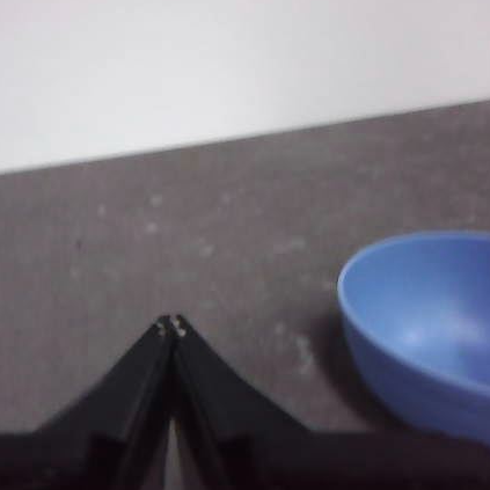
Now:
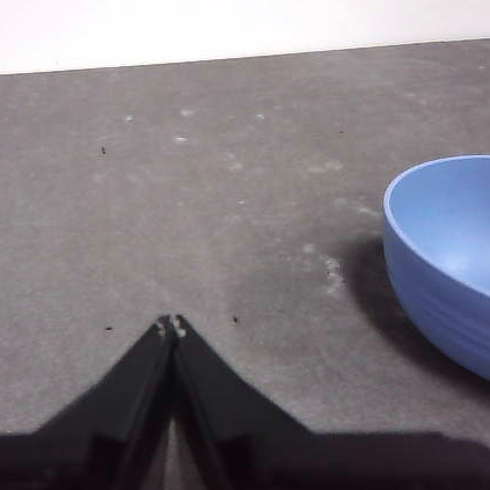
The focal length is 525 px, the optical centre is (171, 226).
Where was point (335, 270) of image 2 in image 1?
[306, 348]
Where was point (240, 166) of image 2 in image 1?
[210, 250]
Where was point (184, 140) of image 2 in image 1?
[156, 228]
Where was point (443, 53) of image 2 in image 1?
[389, 126]
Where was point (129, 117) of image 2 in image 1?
[101, 209]
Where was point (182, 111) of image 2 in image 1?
[152, 199]
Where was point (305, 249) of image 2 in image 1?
[276, 329]
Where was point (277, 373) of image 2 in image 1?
hidden
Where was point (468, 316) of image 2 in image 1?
[422, 393]
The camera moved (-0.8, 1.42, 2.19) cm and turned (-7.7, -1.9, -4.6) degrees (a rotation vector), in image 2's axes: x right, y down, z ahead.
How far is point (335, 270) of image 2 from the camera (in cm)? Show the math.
Match in image 1: (306, 348)
Lens distortion: small
Corrected for the turn = (306, 348) rotated by (7.7, 1.9, 4.6) degrees = (314, 287)
Shift in x = 314 - 335 = -21 px
Pixels from centre = 314 - 171 = 143 px
Depth = (focal length * move right - pixels from centre * move ahead) / shift = (525 * (-0.8) - 143 * 2.19) / (-21) = (-420 - 313.17) / (-21) = -733.17 / (-21) = 34.9 cm
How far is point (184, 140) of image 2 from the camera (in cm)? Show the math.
Match in image 1: (156, 228)
Lens distortion: small
Corrected for the turn = (156, 228) rotated by (7.7, 1.9, 4.6) degrees = (176, 157)
Shift in y = 157 - 140 = 17 px
Pixels from centre = 157 - 226 = -69 px
Depth = (focal length * move down - pixels from centre * move ahead) / shift = (525 * 1.42 - (-69) * 2.19) / 17 = (745.5 - (-151.11)) / 17 = 896.61 / 17 = 52.7 cm
